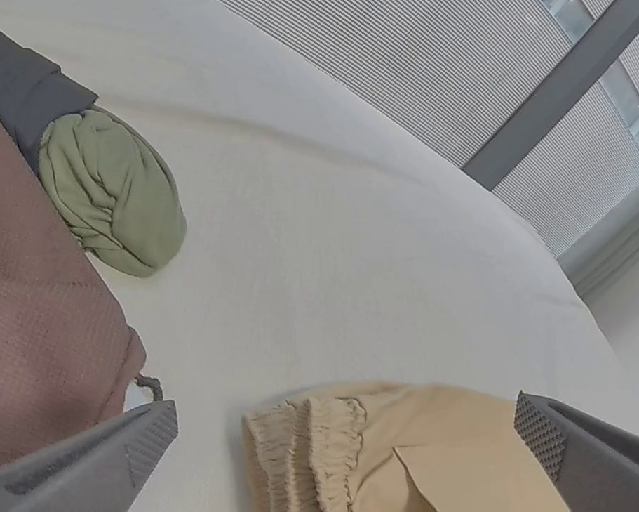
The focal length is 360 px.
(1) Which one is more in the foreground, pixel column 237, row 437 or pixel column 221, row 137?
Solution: Pixel column 237, row 437
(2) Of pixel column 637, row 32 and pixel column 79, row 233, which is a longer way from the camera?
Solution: Pixel column 637, row 32
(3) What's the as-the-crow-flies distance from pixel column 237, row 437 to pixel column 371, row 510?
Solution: 8.6 centimetres
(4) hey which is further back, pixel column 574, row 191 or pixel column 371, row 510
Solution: Pixel column 574, row 191
